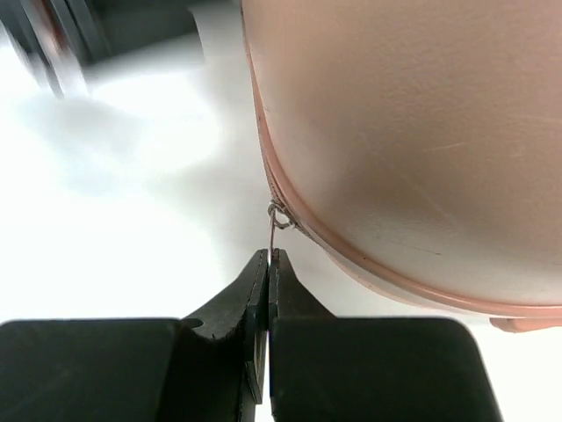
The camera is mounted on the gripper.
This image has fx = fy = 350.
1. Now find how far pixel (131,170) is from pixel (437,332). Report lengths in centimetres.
Around 31.1 centimetres, point to point.
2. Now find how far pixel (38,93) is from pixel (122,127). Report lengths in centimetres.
Around 11.6 centimetres, point to point.
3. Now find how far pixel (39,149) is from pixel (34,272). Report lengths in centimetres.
Around 12.0 centimetres, point to point.
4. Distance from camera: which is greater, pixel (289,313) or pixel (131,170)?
I think pixel (131,170).
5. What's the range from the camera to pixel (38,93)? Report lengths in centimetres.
Roughly 35.0 centimetres.
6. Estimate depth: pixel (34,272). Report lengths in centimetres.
Close to 29.2 centimetres.
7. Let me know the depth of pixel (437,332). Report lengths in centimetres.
The depth is 3.3 centimetres.
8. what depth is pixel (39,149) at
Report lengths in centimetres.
It's roughly 32.9 centimetres from the lens.
